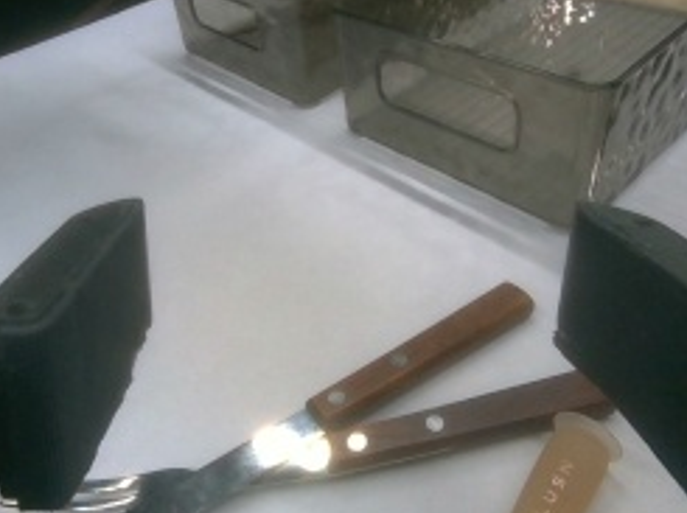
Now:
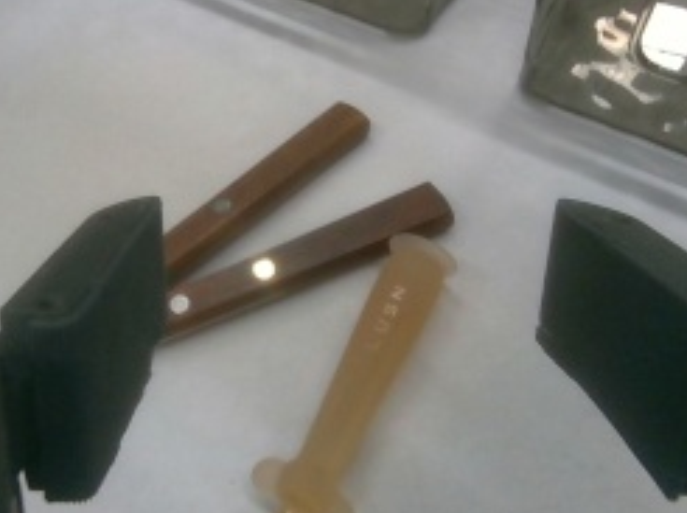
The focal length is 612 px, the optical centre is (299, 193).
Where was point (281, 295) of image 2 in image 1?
[449, 450]
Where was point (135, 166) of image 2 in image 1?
[318, 312]
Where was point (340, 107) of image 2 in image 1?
[507, 286]
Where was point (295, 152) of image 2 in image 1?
[466, 321]
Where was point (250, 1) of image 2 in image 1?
[423, 182]
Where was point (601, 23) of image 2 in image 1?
out of view
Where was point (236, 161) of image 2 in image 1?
[408, 321]
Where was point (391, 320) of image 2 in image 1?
[559, 492]
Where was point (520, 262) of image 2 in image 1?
hidden
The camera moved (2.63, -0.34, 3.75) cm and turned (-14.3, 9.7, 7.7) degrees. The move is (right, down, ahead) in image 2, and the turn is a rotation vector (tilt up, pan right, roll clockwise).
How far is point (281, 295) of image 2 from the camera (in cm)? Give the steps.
In image 1: (449, 450)
Lens distortion: small
Without the rotation = (449, 450) rotated by (14.3, -9.7, -7.7) degrees = (356, 266)
Shift in x = 356 − 281 = 75 px
Pixels from centre = 356 − 299 = 57 px
Depth = (focal length × move right − pixels from centre × move ahead) / shift = (612 × 2.63 − 57 × 3.75) / 75 = (1609.56 − 213.75) / 75 = 1395.81 / 75 = 18.6 cm
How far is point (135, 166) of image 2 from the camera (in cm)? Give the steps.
In image 1: (318, 312)
Lens distortion: small
Without the rotation = (318, 312) rotated by (14.3, -9.7, -7.7) degrees = (220, 162)
Shift in x = 220 − 135 = 85 px
Pixels from centre = 220 − 299 = -79 px
Depth = (focal length × move right − pixels from centre × move ahead) / shift = (612 × 2.63 − (-79) × 3.75) / 85 = (1609.56 − (-296.25)) / 85 = 1905.81 / 85 = 22.4 cm
